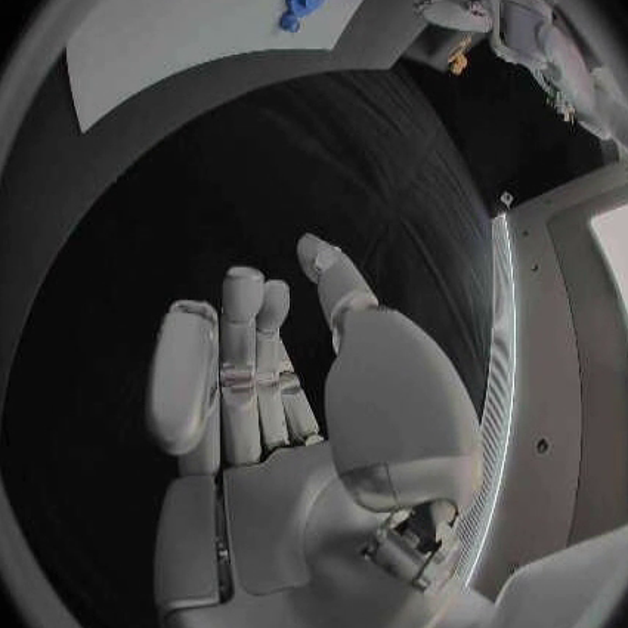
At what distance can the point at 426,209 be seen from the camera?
1.115m

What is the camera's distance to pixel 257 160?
0.674 metres

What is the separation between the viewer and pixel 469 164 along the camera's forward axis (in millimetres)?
1797

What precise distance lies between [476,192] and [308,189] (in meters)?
2.293

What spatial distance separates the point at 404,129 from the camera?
1144mm

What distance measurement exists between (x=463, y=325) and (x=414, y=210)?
0.739 meters

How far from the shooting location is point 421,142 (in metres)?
1.236

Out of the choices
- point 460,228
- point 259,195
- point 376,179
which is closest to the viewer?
point 259,195

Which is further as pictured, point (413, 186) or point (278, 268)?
point (413, 186)

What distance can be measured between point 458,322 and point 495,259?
1.371 meters

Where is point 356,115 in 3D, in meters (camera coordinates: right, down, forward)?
(0.235, -0.928, 0.941)

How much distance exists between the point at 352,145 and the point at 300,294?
714 millimetres

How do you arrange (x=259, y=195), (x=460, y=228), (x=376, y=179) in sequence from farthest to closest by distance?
(x=460, y=228) → (x=376, y=179) → (x=259, y=195)

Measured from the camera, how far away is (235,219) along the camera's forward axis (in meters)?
0.622

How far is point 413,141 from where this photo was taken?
117.4 centimetres

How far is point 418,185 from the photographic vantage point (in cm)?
111.4

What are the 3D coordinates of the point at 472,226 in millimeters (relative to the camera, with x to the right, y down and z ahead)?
(1493, -693, 1482)

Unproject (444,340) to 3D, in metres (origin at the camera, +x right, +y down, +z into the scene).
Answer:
(0.786, 0.122, 1.051)

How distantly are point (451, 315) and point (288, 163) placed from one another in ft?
3.860

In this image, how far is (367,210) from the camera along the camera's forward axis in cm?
88.3

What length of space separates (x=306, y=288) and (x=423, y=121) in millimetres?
1772

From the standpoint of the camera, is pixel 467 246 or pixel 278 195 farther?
pixel 467 246
